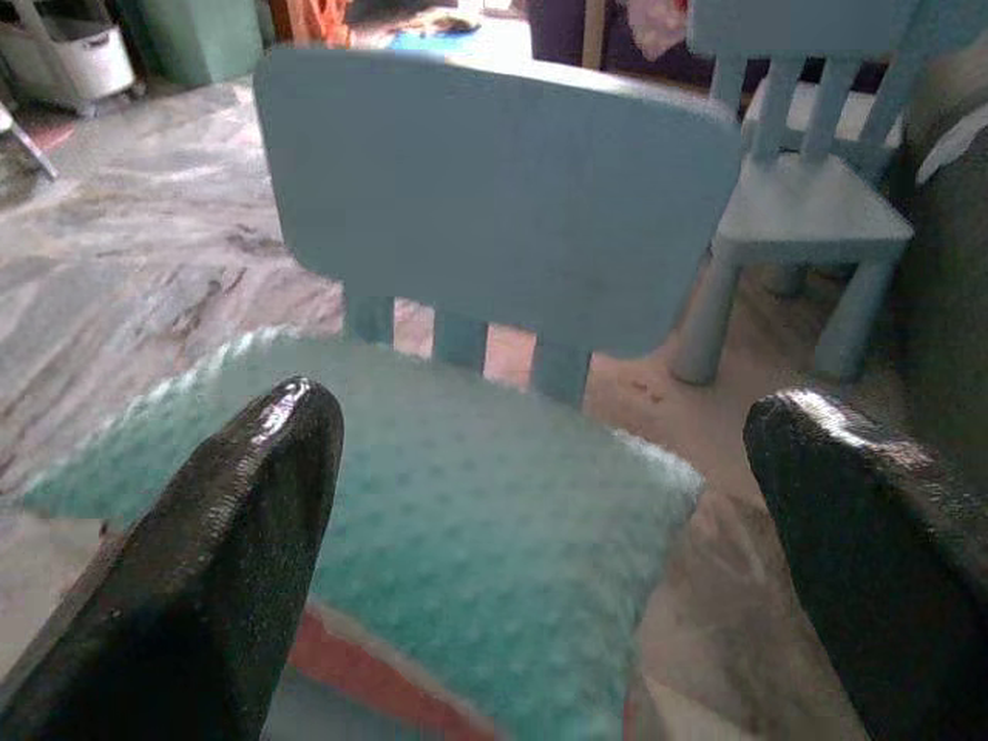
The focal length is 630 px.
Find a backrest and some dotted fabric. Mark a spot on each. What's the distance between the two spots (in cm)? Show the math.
Backrest: pixel (547, 199), depth ≈ 45.5 cm
Dotted fabric: pixel (502, 525), depth ≈ 36.3 cm
Gap in the image plane ≈ 21.5 cm
Depth gap = 45.5 − 36.3 = 9.2 cm
Straight-line distance = √(gap in the image plane² + depth gap²) = √(21.5² + 9.2²) = 23.4 cm
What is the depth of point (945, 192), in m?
0.979
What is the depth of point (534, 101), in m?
0.426
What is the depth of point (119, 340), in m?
1.270
